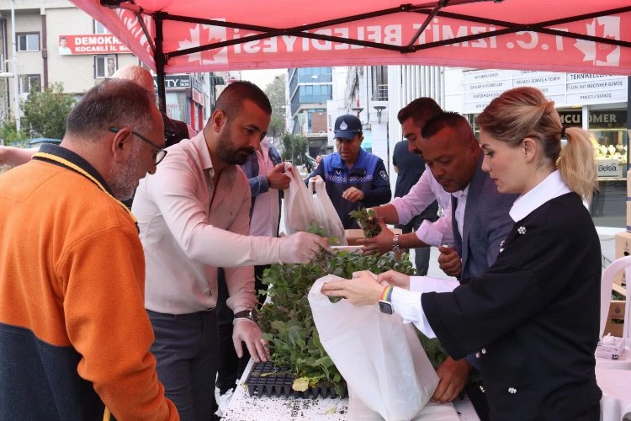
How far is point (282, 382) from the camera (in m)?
2.229
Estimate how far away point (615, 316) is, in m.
4.008
